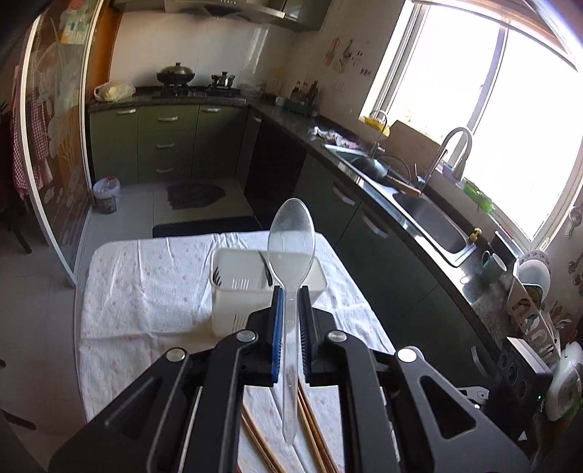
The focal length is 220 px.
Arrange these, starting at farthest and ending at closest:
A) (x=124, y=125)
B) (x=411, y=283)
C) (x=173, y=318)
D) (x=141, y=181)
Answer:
(x=141, y=181) > (x=124, y=125) > (x=411, y=283) > (x=173, y=318)

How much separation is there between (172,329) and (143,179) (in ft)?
5.632

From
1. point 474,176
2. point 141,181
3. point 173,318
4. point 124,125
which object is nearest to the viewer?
point 173,318

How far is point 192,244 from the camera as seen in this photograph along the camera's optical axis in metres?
0.466

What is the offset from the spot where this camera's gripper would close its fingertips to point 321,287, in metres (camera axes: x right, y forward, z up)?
(0.040, 0.145, -0.027)

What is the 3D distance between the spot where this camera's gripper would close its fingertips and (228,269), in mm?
169

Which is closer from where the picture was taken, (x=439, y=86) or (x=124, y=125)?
(x=439, y=86)

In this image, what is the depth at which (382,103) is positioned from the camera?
1.318 meters

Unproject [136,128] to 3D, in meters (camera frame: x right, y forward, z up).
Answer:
(-1.122, 1.207, 0.806)

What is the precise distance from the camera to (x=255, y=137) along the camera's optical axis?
1.498 m

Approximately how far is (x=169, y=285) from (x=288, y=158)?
0.984 metres

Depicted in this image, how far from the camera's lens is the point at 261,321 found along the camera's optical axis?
0.090 m

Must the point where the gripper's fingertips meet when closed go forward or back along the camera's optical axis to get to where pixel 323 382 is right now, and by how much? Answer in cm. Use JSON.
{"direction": "back", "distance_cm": 6.3}

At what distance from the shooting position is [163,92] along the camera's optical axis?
127.0 cm

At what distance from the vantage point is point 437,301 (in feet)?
1.832

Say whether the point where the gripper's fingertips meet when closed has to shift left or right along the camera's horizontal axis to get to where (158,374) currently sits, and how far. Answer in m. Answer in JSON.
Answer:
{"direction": "left", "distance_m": 0.043}

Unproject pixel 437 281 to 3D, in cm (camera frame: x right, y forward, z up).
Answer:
(44.1, 55.4, -12.7)

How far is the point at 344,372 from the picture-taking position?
65 millimetres

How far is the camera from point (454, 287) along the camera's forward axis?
0.506m

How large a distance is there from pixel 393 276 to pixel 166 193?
70.99 inches

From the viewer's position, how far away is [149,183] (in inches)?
62.76

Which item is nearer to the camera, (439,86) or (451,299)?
(451,299)

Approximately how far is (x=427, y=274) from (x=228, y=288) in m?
0.605

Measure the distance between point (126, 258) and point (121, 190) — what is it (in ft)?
5.263

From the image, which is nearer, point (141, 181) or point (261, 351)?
point (261, 351)

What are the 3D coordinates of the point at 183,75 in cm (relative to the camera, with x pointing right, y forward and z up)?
(-81.2, 123.4, 124.4)

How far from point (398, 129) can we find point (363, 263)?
2.981 feet
